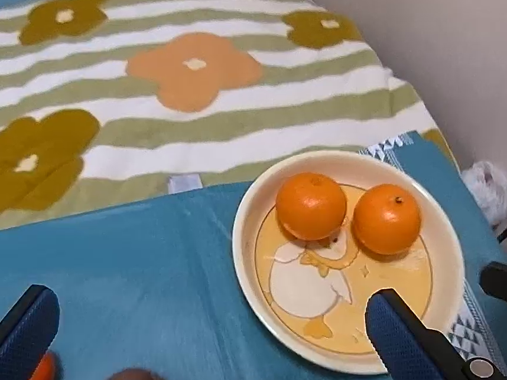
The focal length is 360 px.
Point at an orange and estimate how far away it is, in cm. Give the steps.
Position in the image: (309, 200)
Endpoints: (276, 206), (346, 206)
Apparent size = 346 − 276 = 70 px
Real size ≈ 5.6 cm
Depth = focal length × real size ÷ apparent size = 360 × 5.6 ÷ 70 = 28.8 cm
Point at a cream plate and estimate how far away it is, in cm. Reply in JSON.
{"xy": [309, 291], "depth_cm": 26.6}
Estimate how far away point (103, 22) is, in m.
0.872
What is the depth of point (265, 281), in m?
0.270
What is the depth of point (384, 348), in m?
0.091
